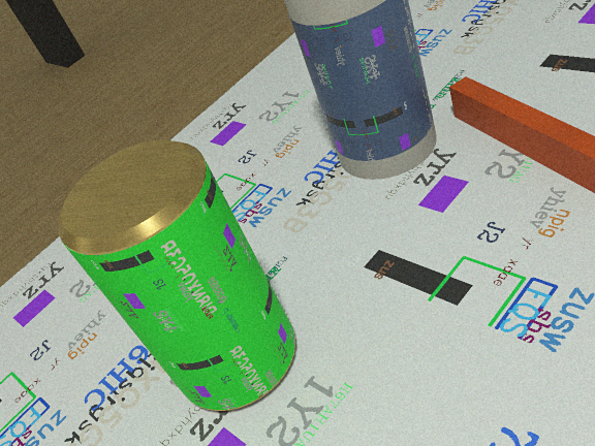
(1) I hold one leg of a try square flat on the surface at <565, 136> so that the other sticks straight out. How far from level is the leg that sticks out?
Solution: 89 degrees
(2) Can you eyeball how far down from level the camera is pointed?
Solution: 40 degrees
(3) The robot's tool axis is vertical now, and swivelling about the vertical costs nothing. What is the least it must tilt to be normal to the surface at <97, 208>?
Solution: 0 degrees
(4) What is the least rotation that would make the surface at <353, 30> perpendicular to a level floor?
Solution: 0 degrees
